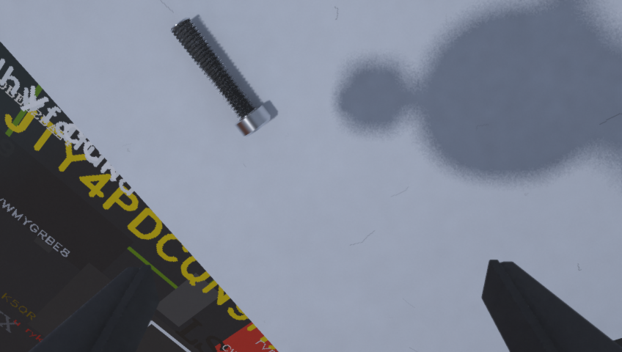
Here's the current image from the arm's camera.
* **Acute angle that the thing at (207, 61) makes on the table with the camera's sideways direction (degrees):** 55
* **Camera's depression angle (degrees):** 63
